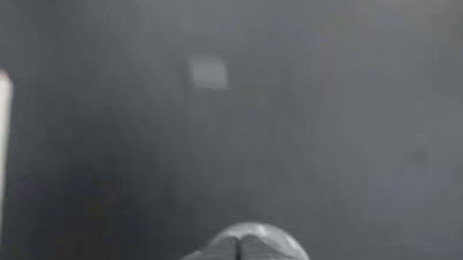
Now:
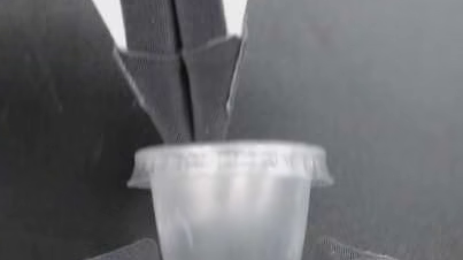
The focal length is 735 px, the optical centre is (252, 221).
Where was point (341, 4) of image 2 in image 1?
[319, 161]
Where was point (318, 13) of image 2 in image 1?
[306, 166]
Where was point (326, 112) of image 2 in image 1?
[313, 219]
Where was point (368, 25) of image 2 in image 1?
[335, 172]
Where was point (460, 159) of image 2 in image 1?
[390, 243]
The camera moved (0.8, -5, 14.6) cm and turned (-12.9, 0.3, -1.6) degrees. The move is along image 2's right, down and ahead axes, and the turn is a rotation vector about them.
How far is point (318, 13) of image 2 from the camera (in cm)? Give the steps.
Match in image 1: (306, 166)
Lens distortion: small
Corrected for the turn = (306, 166) rotated by (12.9, -0.3, 1.6) degrees = (308, -5)
Parallax in y = -5 − 13 = -18 px
Pixels from centre = -5 − 221 = -226 px
Depth = (focal length × move down − pixels from centre × move ahead) ÷ parallax = (735 × (-5) − (-226) × 14.6) ÷ (-18) = (-3675 − (-3299.6)) ÷ (-18) = -375.4 ÷ (-18) = 20.9 cm
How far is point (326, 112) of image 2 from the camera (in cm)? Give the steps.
Match in image 1: (313, 219)
Lens distortion: small
Corrected for the turn = (313, 219) rotated by (12.9, -0.3, 1.6) degrees = (313, 52)
Parallax in y = 52 − 112 = -60 px
Pixels from centre = 52 − 221 = -169 px
Depth = (focal length × move down − pixels from centre × move ahead) ÷ parallax = (735 × (-5) − (-169) × 14.6) ÷ (-60) = (-3675 − (-2467.4)) ÷ (-60) = -1207.6 ÷ (-60) = 20.1 cm
